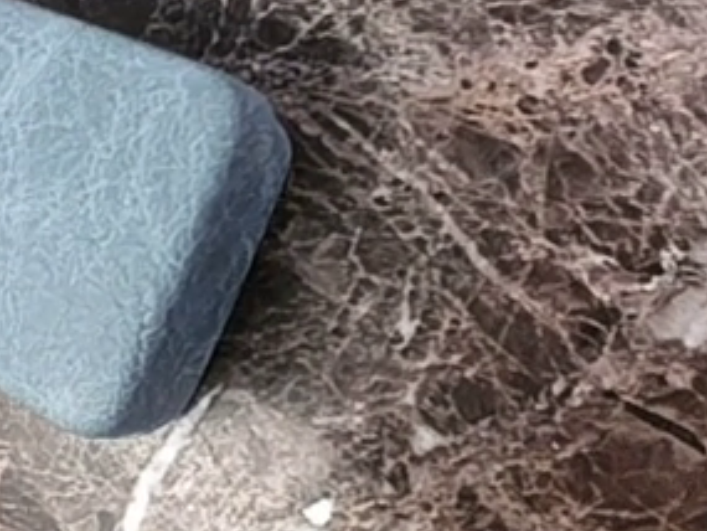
Input: what's the real distance the spot at pixel (437, 467) to the spot at pixel (403, 135)
(Unit: mm) Roughly is fine. Just the number.
Output: 61
Input: Along the viewing direction, how far away is the spot at pixel (187, 432), in mm? Roughly is fine. Just the number.
Output: 165
Input: Give me the depth of the spot at pixel (403, 135). (Unit: mm) Roughly is fine. Just the number.
Output: 156
Input: What's the camera's distance to the spot at pixel (368, 313), in mm? Roughly is fine. Just the number.
Output: 157
Input: Tell me how far into the scene the spot at pixel (698, 487) sits, measured from the camera. (Unit: mm) Roughly is fine. Just the number.
Output: 141
